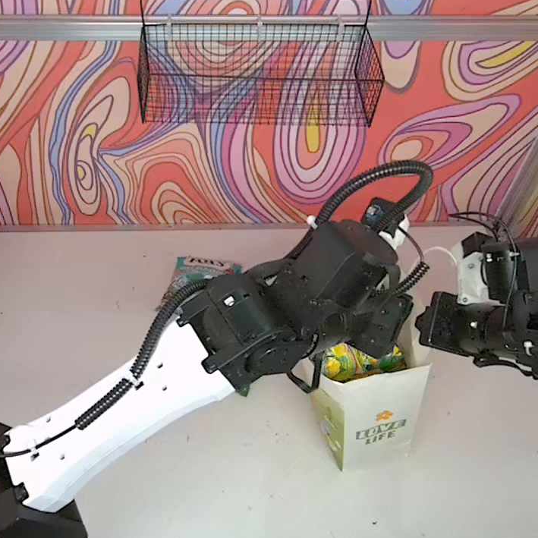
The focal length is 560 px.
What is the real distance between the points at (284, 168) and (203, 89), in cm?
24.7
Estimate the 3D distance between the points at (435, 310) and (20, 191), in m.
0.901
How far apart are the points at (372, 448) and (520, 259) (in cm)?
39.0
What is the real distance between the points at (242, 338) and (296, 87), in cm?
76.2
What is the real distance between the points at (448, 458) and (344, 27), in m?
0.724
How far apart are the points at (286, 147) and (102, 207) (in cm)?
42.0
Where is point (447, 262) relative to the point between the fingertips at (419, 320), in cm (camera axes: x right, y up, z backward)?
1.2, 7.8, 6.3
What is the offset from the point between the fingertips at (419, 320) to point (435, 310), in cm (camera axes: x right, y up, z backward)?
-2.0, 1.9, 10.8
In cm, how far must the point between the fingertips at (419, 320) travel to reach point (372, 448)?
20.7
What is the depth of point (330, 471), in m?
0.896
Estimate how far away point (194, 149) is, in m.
1.136
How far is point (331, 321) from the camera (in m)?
0.486
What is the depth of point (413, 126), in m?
1.096
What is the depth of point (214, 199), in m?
1.233
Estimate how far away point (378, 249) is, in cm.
44.6
